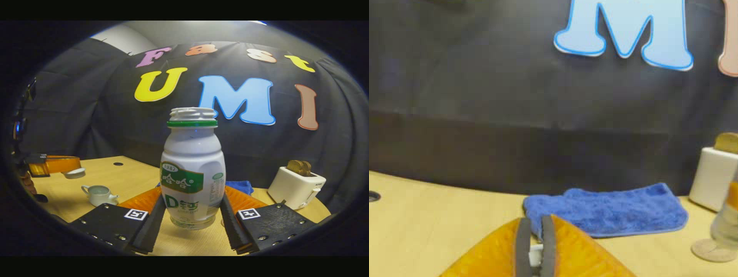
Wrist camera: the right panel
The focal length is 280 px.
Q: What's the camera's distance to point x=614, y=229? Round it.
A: 19in
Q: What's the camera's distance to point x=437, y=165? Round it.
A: 23in
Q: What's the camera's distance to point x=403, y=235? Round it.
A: 15in
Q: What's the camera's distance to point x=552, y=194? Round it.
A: 25in
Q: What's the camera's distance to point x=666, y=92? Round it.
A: 25in
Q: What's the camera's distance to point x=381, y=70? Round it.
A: 19in
